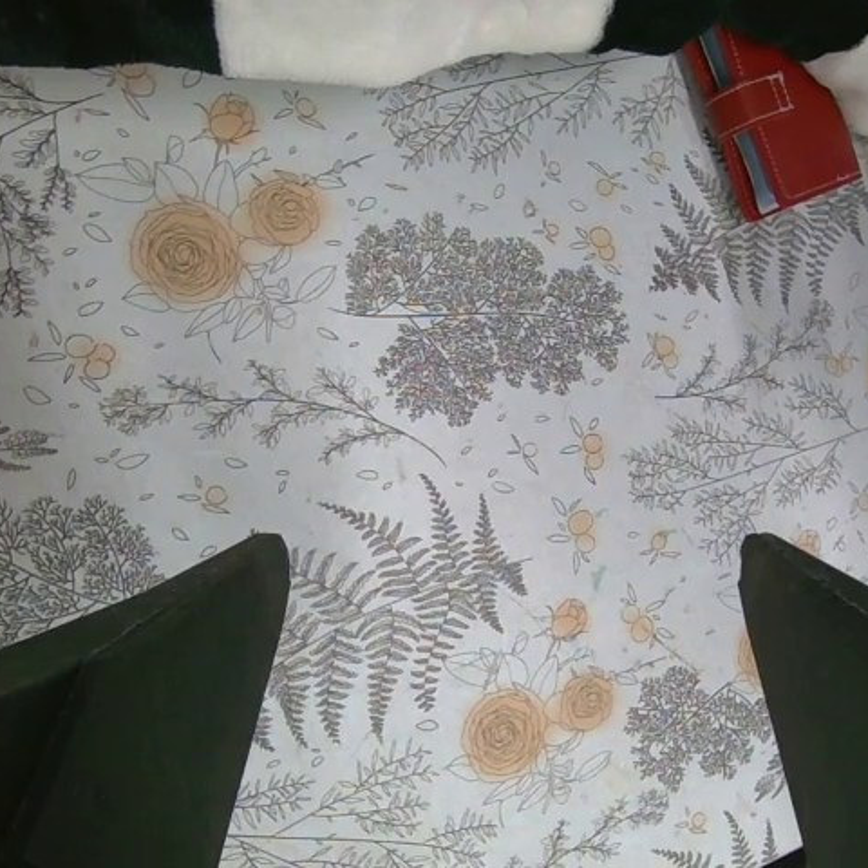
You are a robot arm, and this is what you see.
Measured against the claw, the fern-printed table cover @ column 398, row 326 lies left.
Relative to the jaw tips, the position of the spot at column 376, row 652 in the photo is lower.
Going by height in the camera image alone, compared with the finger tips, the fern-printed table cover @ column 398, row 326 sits higher.
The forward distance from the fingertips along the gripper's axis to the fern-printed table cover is 16.4 centimeters.
